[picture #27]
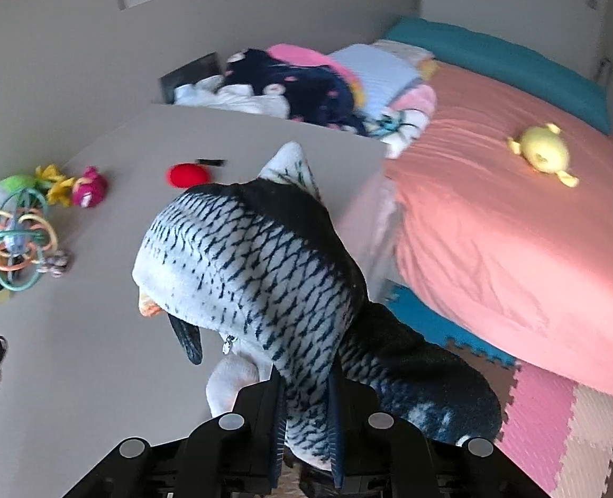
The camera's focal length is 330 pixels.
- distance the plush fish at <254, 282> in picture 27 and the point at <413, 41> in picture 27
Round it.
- about 189 cm
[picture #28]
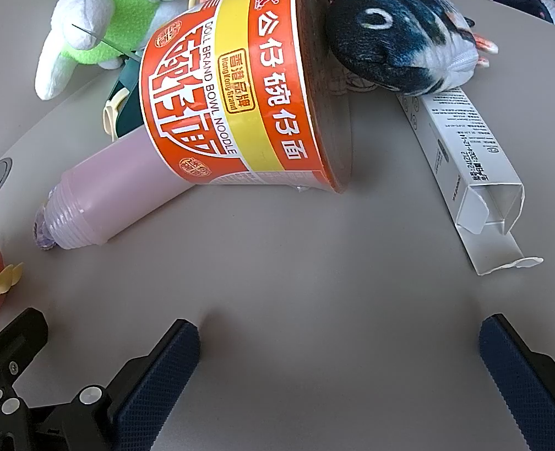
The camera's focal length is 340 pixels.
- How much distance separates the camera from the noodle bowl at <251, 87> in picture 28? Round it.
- about 9 cm
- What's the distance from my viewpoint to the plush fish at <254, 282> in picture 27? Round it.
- about 11 cm
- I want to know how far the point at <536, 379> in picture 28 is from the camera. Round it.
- about 6 cm
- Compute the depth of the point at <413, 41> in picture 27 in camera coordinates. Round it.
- about 146 cm
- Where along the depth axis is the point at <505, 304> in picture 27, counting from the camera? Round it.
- about 77 cm
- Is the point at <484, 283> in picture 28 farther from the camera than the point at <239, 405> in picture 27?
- yes
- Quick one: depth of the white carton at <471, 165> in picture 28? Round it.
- about 11 cm
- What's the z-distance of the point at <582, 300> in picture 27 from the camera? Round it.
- about 62 cm
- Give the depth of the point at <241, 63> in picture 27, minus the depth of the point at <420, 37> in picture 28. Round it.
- 54 cm
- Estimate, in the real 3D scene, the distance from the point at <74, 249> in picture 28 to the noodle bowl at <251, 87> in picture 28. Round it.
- about 13 cm
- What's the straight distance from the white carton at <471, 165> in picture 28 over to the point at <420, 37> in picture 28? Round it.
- about 5 cm
